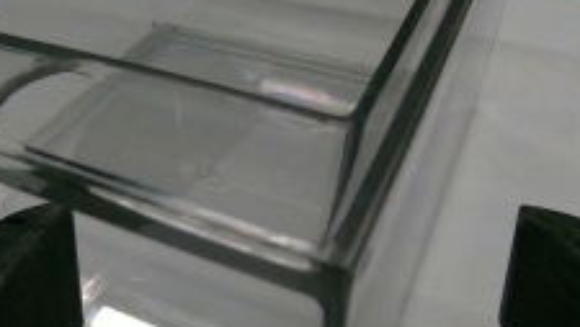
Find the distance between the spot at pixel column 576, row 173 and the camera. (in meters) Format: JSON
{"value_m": 0.211}

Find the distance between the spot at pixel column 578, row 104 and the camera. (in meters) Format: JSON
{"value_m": 0.242}

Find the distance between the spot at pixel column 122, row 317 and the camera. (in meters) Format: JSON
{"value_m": 0.166}

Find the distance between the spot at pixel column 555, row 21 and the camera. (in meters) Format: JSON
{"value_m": 0.291}

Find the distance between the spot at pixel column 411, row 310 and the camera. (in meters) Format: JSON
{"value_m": 0.167}

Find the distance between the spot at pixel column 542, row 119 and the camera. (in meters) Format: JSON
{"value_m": 0.234}

